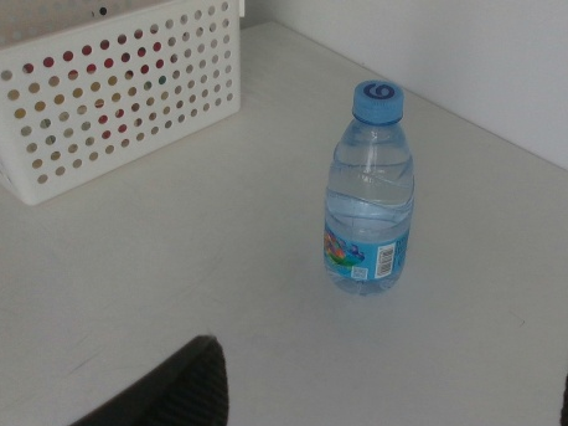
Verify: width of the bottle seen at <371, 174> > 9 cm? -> nope
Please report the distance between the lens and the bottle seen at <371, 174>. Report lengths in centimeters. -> 36.4 cm
